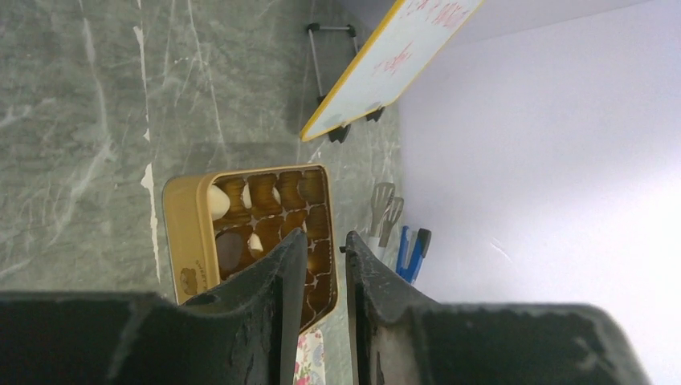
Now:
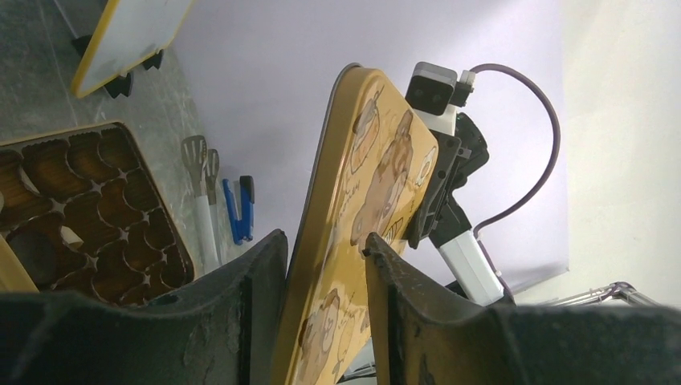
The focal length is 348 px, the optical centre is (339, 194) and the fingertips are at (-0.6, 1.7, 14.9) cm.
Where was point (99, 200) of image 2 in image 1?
[282, 223]
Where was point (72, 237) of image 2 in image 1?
[257, 244]
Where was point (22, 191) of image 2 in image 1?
[240, 204]
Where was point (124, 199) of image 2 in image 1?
[303, 226]
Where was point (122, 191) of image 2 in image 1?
[303, 219]
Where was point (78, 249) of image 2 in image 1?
[256, 254]
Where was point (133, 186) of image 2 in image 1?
[314, 217]
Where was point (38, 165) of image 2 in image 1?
[258, 187]
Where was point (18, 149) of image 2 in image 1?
[245, 177]
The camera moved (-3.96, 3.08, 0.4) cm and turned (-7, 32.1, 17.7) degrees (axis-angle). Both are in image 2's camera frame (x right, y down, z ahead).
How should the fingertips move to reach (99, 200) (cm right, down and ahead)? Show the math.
Same point in image 1: (282, 223)
Lens distortion: too large to triangulate
Estimated depth ≈ 27.4 cm
Right of the camera ≈ -19.2 cm
Down from the camera ≈ 0.5 cm
From the fingertips = (right, down, depth) - fingertips = (-19.2, 0.5, 27.4) - (-0.6, 1.7, 14.9) = (-18.6, -1.2, 12.5) cm
Between the fingers? no
